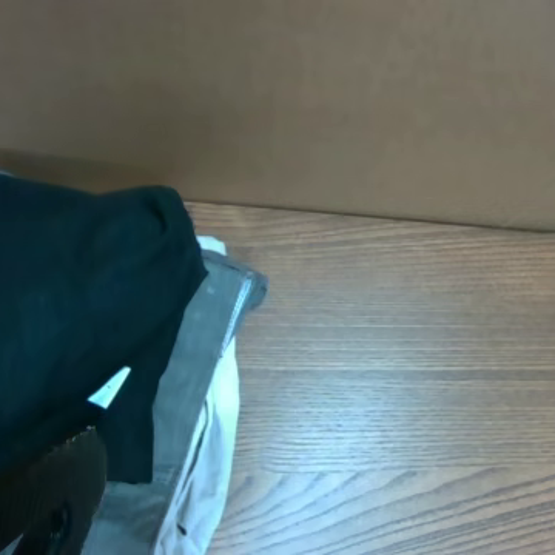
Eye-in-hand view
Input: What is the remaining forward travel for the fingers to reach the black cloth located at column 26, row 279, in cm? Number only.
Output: 18.9
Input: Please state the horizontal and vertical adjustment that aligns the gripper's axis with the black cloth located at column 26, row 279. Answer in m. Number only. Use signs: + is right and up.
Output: -0.186, -0.056
